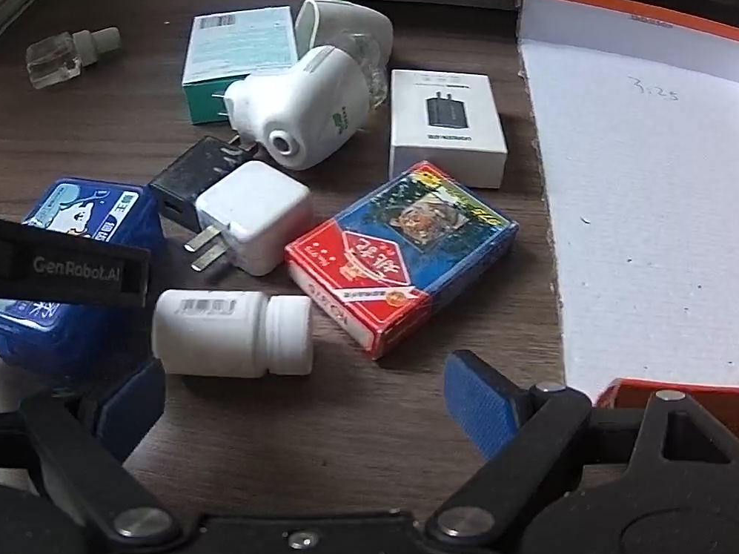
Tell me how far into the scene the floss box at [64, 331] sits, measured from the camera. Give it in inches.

Estimated at 7.4 inches.

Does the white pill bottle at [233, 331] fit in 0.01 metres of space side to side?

No.

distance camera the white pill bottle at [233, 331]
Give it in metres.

Depth: 0.189 metres.

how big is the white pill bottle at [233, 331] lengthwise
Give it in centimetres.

It measures roughly 5.7 centimetres.

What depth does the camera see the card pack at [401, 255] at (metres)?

Looks like 0.226 metres.

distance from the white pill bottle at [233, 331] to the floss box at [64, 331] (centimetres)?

They're about 6.3 centimetres apart.

